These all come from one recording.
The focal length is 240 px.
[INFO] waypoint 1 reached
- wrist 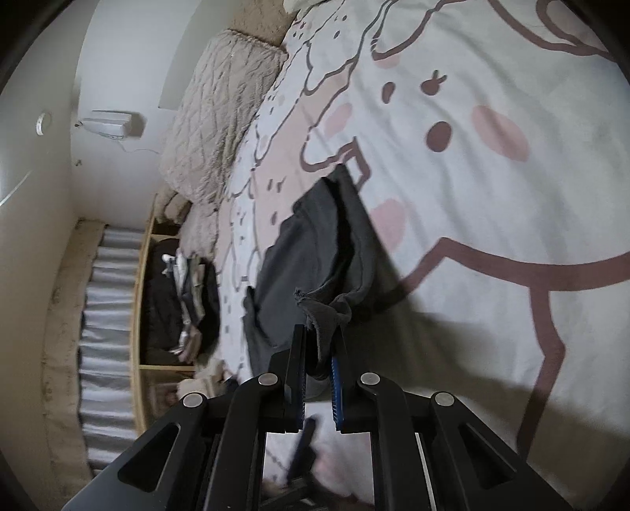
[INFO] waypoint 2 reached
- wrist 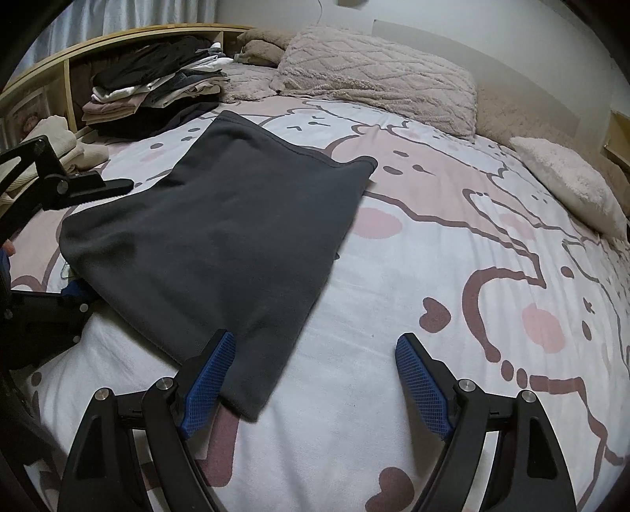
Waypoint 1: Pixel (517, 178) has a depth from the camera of 8.9cm.
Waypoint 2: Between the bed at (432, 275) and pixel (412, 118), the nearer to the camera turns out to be the bed at (432, 275).
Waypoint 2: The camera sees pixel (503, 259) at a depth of 17.7cm.
